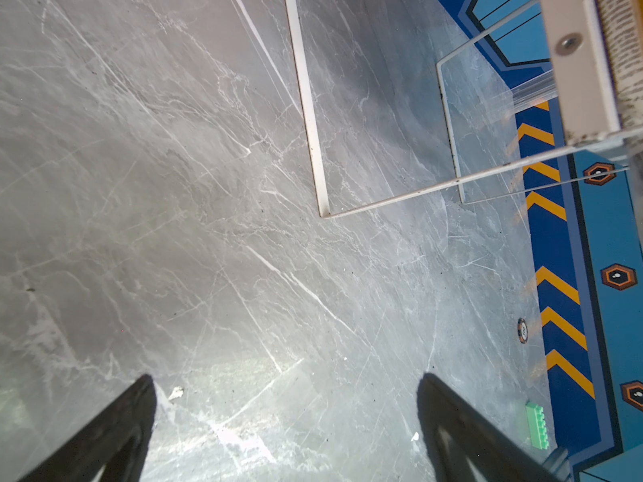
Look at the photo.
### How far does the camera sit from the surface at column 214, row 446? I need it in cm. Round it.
About 16 centimeters.

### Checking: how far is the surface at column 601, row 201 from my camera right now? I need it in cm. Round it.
About 63 centimeters.

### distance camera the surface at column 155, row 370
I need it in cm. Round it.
About 14 centimeters.

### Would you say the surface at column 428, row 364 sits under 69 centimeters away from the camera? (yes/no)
Yes.

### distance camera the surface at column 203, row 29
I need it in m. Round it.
About 0.18 meters.

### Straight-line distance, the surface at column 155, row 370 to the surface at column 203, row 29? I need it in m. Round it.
About 0.21 meters.

